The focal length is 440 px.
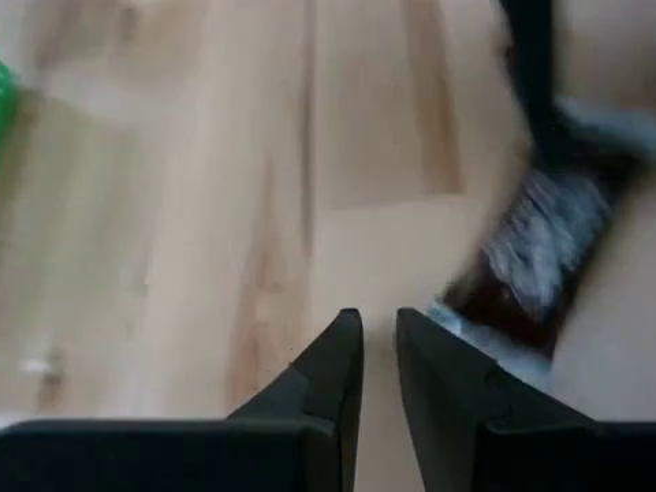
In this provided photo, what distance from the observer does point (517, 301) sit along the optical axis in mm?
104

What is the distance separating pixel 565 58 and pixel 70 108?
18.1 centimetres

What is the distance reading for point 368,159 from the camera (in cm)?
13.1

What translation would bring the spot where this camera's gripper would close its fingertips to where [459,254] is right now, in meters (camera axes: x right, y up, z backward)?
(0.021, 0.018, -0.004)

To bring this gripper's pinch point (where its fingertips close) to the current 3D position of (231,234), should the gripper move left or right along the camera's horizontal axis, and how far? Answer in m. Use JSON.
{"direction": "left", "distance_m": 0.042}

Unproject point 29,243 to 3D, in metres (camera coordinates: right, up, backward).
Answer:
(-0.107, 0.001, -0.161)

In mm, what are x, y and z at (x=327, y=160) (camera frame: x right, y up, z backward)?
(0, 26, -135)

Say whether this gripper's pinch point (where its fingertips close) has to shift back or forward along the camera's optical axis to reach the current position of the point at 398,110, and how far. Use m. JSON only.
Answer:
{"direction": "forward", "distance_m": 0.025}

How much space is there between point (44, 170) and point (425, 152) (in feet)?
0.474

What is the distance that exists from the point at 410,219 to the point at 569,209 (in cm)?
3.9

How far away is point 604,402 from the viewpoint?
0.303ft

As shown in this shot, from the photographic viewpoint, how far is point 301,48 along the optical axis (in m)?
0.155

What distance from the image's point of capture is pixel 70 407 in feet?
0.433

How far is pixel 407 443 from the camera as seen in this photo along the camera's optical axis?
10.1 cm

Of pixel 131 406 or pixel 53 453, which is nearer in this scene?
pixel 53 453

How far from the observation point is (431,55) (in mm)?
138

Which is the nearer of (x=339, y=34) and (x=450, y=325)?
(x=450, y=325)

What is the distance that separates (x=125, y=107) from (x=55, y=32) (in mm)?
71

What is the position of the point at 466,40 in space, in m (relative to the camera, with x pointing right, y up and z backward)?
(0.043, 0.063, -0.135)

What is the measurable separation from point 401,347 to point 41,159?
160 millimetres

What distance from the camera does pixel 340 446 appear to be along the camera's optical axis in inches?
2.28

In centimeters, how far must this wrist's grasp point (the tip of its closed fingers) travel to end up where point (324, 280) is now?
2.2

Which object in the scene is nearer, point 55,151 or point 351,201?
point 351,201

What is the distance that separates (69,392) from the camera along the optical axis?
0.440 feet

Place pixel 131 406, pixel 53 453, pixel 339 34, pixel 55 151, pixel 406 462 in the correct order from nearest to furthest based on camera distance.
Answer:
1. pixel 53 453
2. pixel 406 462
3. pixel 131 406
4. pixel 339 34
5. pixel 55 151

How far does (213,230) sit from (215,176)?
0.76 inches

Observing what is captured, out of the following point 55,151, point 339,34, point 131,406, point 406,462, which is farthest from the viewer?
point 55,151
